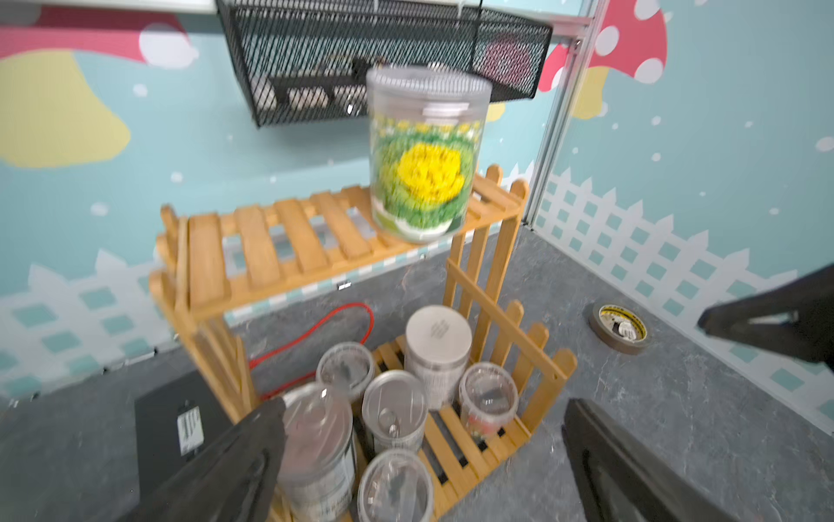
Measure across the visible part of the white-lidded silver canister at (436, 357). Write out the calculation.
Real size ≈ 7.4 cm
Edges: (405, 357), (468, 358)
Apparent size = √((468 − 405)² + (358 − 357)²) = 63 px
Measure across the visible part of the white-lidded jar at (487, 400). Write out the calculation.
Real size ≈ 6.9 cm
Edges: (460, 402), (518, 398)
Apparent size = √((518 − 460)² + (402 − 398)²) = 58 px
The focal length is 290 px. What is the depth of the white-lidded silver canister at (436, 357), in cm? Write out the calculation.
Distance = focal length × real size / apparent size = 290 × 7.4 / 63 = 34.1 cm
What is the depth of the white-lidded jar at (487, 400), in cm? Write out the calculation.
Distance = focal length × real size / apparent size = 290 × 6.9 / 58 = 34.5 cm
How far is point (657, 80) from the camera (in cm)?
55.1
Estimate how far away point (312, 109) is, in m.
0.28
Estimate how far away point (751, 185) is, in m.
0.48
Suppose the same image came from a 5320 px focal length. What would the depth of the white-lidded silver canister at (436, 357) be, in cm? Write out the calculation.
Distance = focal length × real size / apparent size = 5320 × 7.4 / 63 = 624.9 cm
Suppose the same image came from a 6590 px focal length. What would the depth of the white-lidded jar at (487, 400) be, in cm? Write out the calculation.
Distance = focal length × real size / apparent size = 6590 × 6.9 / 58 = 784.0 cm
